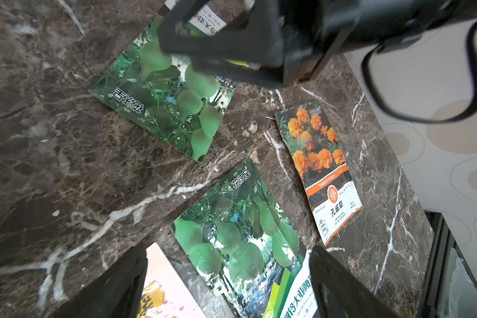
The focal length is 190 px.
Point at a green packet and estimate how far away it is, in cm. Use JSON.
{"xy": [238, 238], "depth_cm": 19.0}
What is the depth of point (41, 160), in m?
0.139
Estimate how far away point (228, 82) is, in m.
0.232
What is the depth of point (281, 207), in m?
0.231
